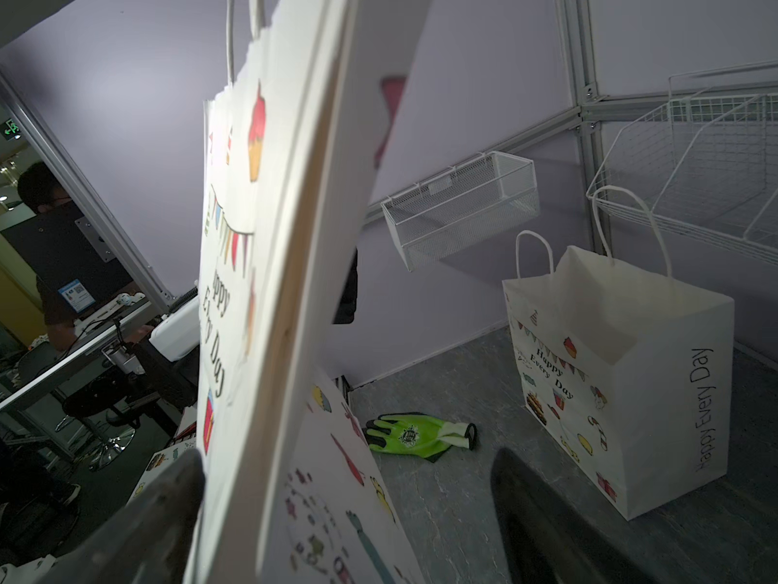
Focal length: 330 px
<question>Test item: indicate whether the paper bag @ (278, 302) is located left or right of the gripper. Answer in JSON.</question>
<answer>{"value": "left"}</answer>
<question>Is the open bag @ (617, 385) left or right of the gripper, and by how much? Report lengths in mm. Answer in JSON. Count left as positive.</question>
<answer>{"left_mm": -284}</answer>
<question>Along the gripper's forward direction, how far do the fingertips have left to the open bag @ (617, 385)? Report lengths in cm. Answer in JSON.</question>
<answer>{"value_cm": 20.2}</answer>
